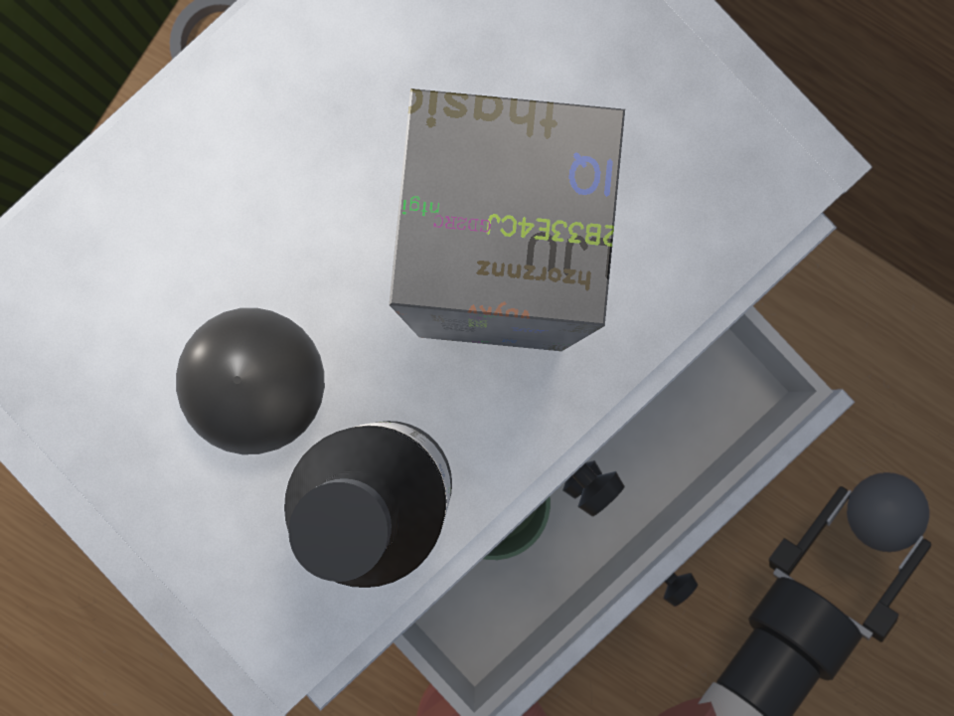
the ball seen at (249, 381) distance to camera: 0.563 metres
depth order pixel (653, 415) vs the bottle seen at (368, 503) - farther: pixel (653, 415)
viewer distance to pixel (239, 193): 0.633 metres
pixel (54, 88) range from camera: 1.750 metres
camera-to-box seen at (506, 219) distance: 0.415 metres
